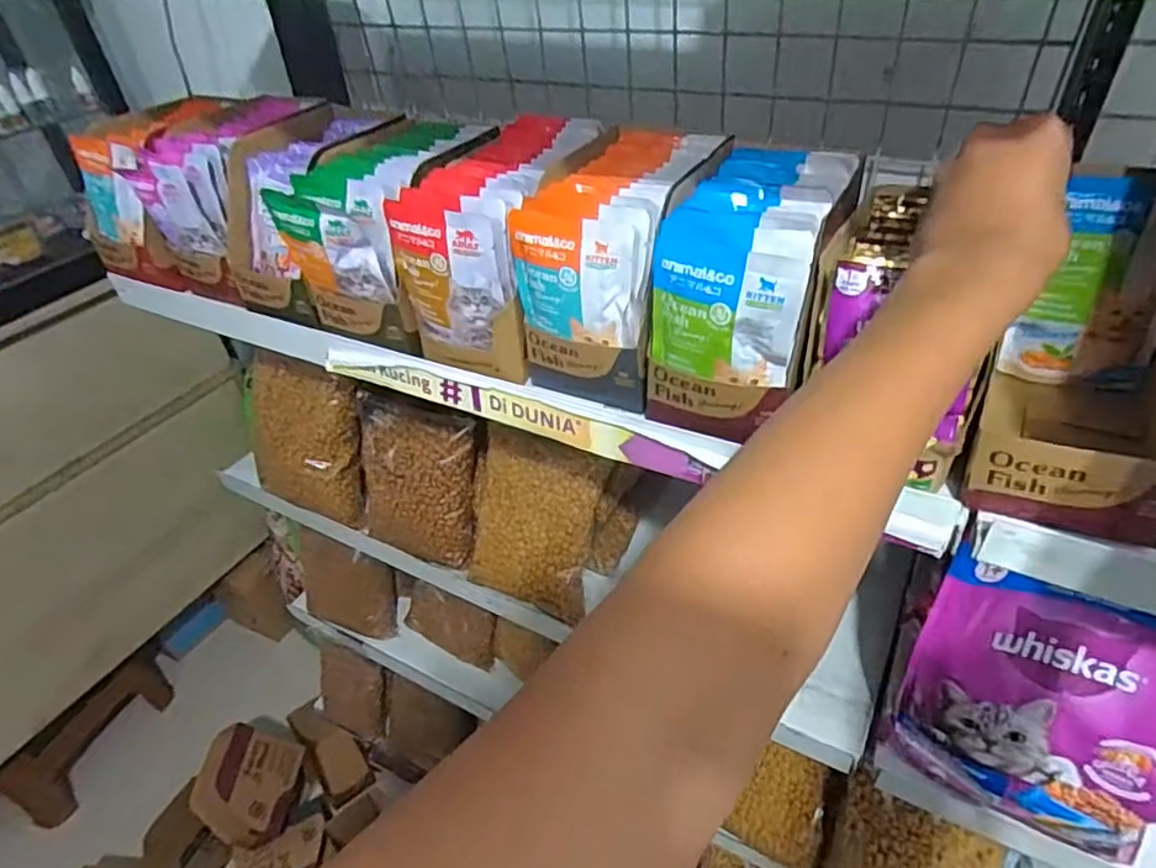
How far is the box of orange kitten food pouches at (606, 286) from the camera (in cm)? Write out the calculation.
Edges: (637, 128), (549, 389)
True size ≈ 22.0 cm
Size in the image = √((637 - 549)² + (389 - 128)²) = 275 px
Focal length ≈ 690 px
Depth = focal length × true size / size in the image = 690 × 22.0 / 275 = 55.2 cm
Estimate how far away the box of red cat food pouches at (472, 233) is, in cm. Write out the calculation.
Edges: (524, 116), (433, 361)
True size ≈ 22.3 cm
Size in the image = √((524 - 433)² + (361 - 116)²) = 261 px
Depth = focal length × true size / size in the image = 690 × 22.3 / 261 = 59.0 cm
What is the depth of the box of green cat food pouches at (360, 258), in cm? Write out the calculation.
Edges: (495, 127), (325, 328)
True size ≈ 23.6 cm
Size in the image = √((495 - 325)² + (328 - 127)²) = 263 px
Depth = focal length × true size / size in the image = 690 × 23.6 / 263 = 61.9 cm
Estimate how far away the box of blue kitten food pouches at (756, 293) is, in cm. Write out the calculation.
Edges: (781, 149), (687, 429)
True size ≈ 21.2 cm
Size in the image = √((781 - 687)² + (429 - 149)²) = 295 px
Depth = focal length × true size / size in the image = 690 × 21.2 / 295 = 49.6 cm
